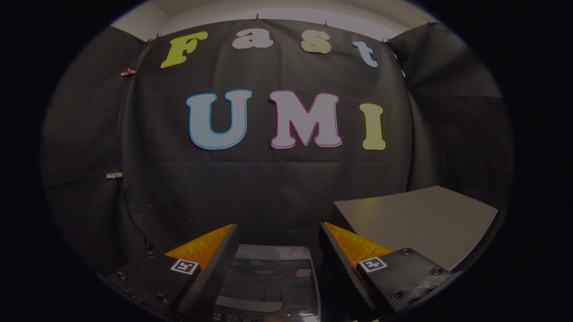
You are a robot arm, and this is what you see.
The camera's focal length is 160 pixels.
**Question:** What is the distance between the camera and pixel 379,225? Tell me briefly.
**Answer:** Around 23.3 centimeters.

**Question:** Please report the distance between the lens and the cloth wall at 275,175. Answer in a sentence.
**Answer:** It's 76.0 centimeters away.

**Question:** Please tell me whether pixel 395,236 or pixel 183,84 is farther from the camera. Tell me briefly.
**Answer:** Pixel 183,84, by depth.

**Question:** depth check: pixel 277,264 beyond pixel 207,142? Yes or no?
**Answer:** no

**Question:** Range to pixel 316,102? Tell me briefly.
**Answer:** 76.9 centimeters or so.

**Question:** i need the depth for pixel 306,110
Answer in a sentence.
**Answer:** It's roughly 76.4 centimeters from the lens.

